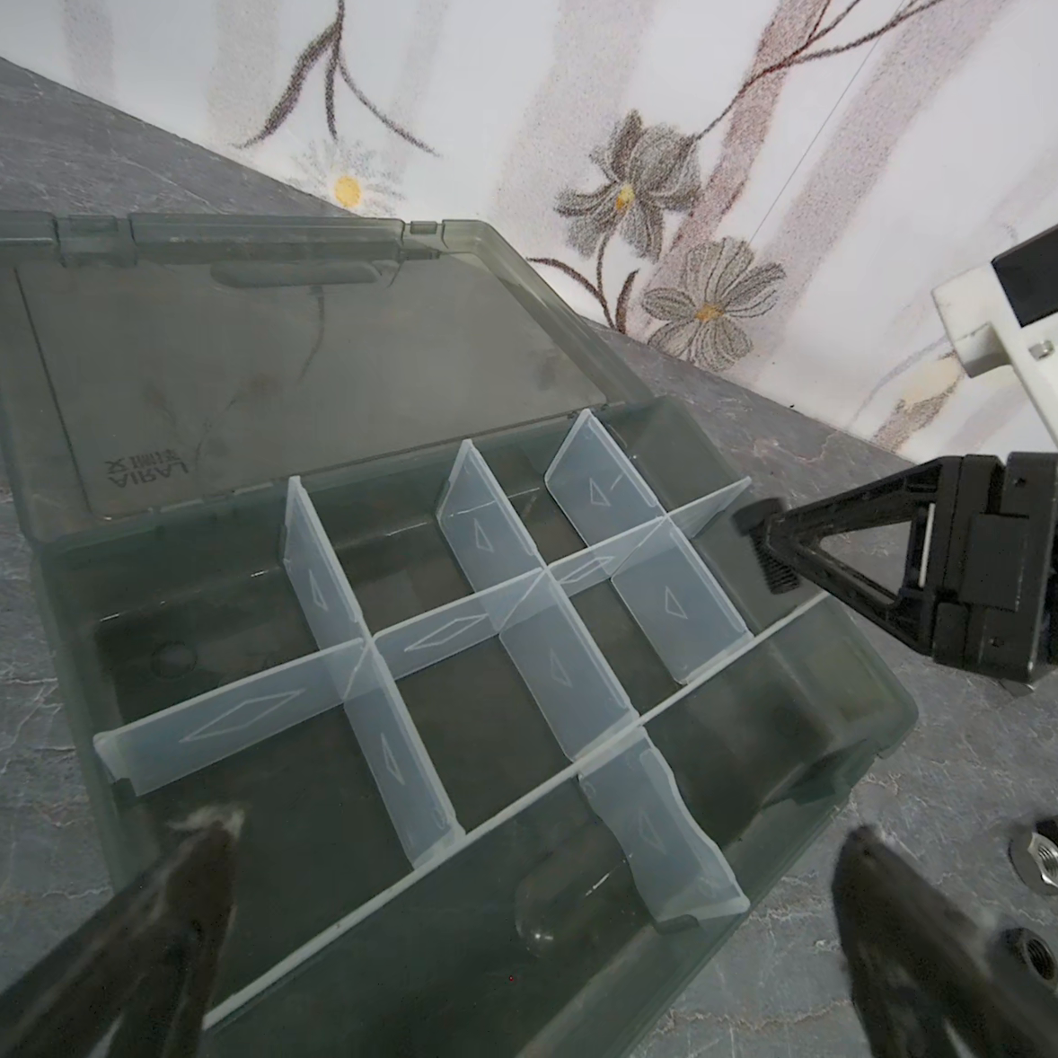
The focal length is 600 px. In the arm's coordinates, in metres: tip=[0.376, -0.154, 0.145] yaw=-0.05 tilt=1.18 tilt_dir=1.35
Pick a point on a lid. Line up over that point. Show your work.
Lid: pixel (304, 354)
Where the gripper would land: (363, 948)
Offset right in the picture ≈ -0.072 m
Offset up in the picture ≈ 0.244 m
Picture right, in the arm's axes = (cos(yaw), sin(yaw)) = (cos(-0.05), sin(-0.05)) = (0.999, -0.050)
Picture up, in the arm's axes = (-sin(yaw), cos(yaw)) = (0.050, 0.999)
Move = offset right · picture right + offset up · picture up = -0.072 · (0.999, -0.050) + 0.244 · (0.050, 0.999) = (-0.060, 0.247) m
Goal = tip + move = (0.376, -0.154) + (-0.060, 0.247) = (0.316, 0.093) m
Distance to move = √((-0.060)² + 0.247²) = 0.254 m
Lined up before moving (within 0.02 m)? 0.254 ≥ 0.02, so no
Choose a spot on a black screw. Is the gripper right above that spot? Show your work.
Black screw: pixel (769, 558)
Where the gripper would land: (363, 948)
Offset right in the picture ≈ 0.144 m
Offset up in the picture ≈ 0.132 m
Picture right, in the arm's axes = (cos(yaw), sin(yaw)) = (cos(-0.05), sin(-0.05)) = (0.999, -0.050)
Picture up, in the arm's axes = (-sin(yaw), cos(yaw)) = (0.050, 0.999)
Move = offset right · picture right + offset up · picture up = 0.144 · (0.999, -0.050) + 0.132 · (0.050, 0.999) = (0.150, 0.125) m
Goal = tip + move = (0.376, -0.154) + (0.150, 0.125) = (0.526, -0.029) m
Distance to move = √(0.150² + 0.125²) = 0.195 m
Lined up (within 0.02 m)? 0.195 ≥ 0.02, so no
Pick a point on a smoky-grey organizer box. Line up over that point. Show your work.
Smoky-grey organizer box: pixel (815, 727)
Where the gripper would land: (363, 948)
Offset right in the picture ≈ 0.216 m
Offset up in the picture ≈ 0.094 m
Picture right, in the arm's axes = (cos(yaw), sin(yaw)) = (cos(-0.05), sin(-0.05)) = (0.999, -0.050)
Picture up, in the arm's axes = (-sin(yaw), cos(yaw)) = (0.050, 0.999)
Move = offset right · picture right + offset up · picture up = 0.216 · (0.999, -0.050) + 0.094 · (0.050, 0.999) = (0.220, 0.083) m
Goal = tip + move = (0.376, -0.154) + (0.220, 0.083) = (0.596, -0.071) m
Distance to move = √(0.220² + 0.083²) = 0.235 m
Lined up before moving (within 0.02 m)? 0.235 ≥ 0.02, so no
